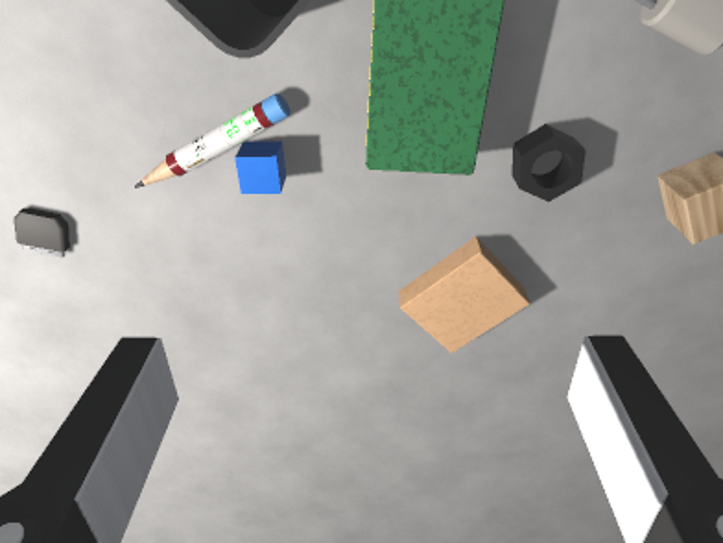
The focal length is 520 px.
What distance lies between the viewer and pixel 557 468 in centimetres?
51.3

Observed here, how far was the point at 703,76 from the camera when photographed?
11.49 inches

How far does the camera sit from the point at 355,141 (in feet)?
1.05

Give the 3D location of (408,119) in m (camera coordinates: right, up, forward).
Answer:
(0.026, 0.084, 0.278)

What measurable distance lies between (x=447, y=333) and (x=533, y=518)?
30.9 centimetres

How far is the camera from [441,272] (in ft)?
1.18

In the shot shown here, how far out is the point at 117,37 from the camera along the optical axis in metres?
0.29

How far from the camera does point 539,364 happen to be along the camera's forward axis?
0.43 m

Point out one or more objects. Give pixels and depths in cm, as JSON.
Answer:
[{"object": "nut", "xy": [554, 178], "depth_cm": 32.1}, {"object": "marker", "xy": [220, 139], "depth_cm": 30.5}, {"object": "cube", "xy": [260, 167], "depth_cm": 30.5}, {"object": "sponge", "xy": [430, 72], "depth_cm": 26.4}, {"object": "box", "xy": [463, 296], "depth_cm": 36.3}, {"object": "plug", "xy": [694, 0], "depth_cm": 24.5}]

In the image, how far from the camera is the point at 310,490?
536mm

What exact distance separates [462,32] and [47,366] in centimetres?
40.8

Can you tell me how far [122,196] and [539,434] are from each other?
1.329 ft

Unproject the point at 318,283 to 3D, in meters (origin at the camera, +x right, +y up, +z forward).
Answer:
(-0.031, -0.008, 0.385)

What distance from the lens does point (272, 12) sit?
0.27 metres
